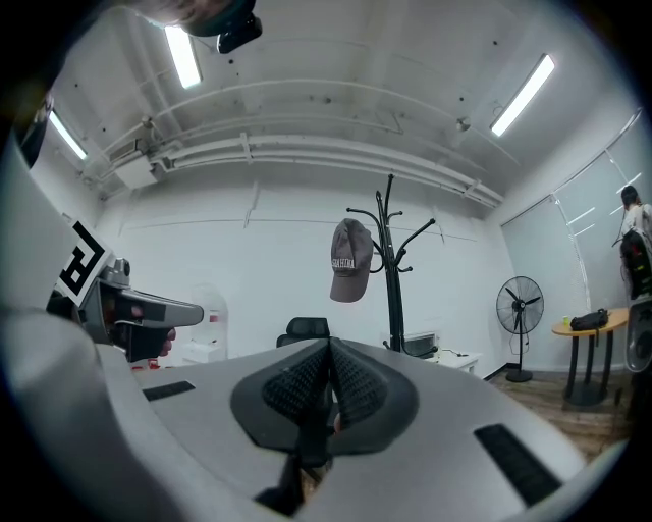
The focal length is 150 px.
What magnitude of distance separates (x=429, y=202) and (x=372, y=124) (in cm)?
145.7

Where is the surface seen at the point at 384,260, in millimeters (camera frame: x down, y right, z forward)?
(-5, 232, 619)

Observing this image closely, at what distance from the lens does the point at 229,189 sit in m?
1.742

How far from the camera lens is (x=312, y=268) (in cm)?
154.0

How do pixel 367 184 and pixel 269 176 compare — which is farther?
pixel 367 184

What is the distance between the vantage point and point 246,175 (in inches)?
72.60

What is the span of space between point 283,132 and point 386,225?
2.091 m

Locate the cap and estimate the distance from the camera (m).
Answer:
[350, 262], 0.476 m

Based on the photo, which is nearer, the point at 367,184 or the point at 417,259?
the point at 417,259

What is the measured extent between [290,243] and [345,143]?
1.215 metres

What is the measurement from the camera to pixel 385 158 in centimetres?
156.6

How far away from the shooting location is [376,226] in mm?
1813

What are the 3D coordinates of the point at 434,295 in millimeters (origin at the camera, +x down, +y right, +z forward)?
(401, 1271, 1622)

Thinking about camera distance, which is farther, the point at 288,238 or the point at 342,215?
the point at 342,215

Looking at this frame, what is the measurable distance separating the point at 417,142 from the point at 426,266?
1785mm

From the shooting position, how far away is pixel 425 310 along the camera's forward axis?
1.548 m

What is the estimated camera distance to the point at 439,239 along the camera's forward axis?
6.280ft

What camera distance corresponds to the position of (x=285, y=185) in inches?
73.36
